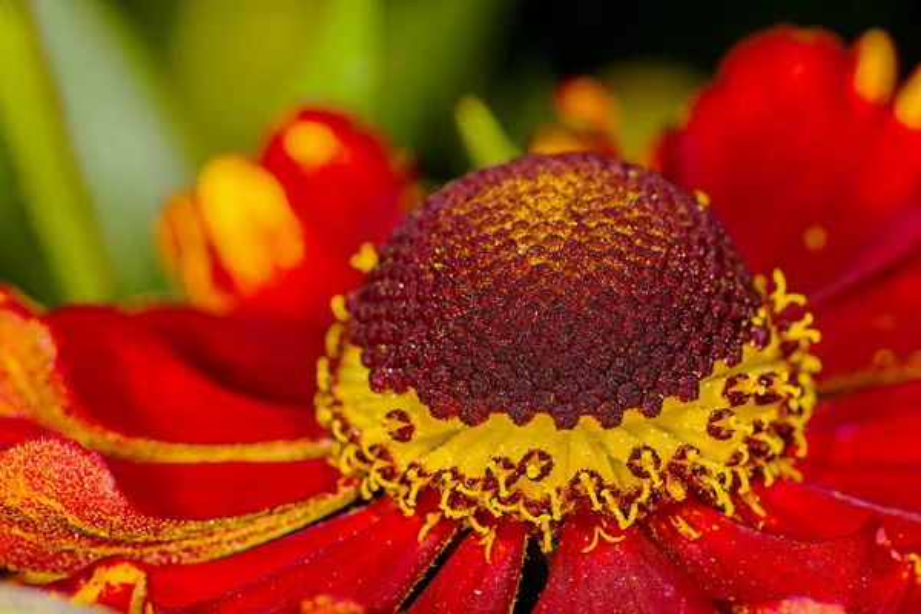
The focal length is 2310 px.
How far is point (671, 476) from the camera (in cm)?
9.1
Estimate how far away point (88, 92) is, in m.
0.124
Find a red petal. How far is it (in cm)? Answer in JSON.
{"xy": [783, 561], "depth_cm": 8.8}
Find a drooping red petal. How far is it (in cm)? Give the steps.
Position in the image: (163, 384)
Edge pixels: (43, 320), (316, 436)
Apparent size = sqrt((316 - 43)^2 + (436 - 320)^2) = 297 px
True size ≈ 1.3 cm
Depth = focal length * true size / apparent size = 2310 * 1.3 / 297 = 10.1 cm
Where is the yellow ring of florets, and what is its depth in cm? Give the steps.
Position in the image: (585, 452)
Edge pixels: (336, 456), (806, 419)
Apparent size = sqrt((806 - 336)^2 + (456 - 419)^2) = 471 px
True size ≈ 1.9 cm
Depth = focal length * true size / apparent size = 2310 * 1.9 / 471 = 9.3 cm
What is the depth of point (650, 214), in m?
0.093
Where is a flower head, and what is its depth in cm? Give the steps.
Position in the image: (564, 352)
Edge pixels: (333, 352), (812, 361)
Apparent size = sqrt((812 - 333)^2 + (361 - 352)^2) = 479 px
True size ≈ 1.9 cm
Depth = focal length * true size / apparent size = 2310 * 1.9 / 479 = 9.2 cm
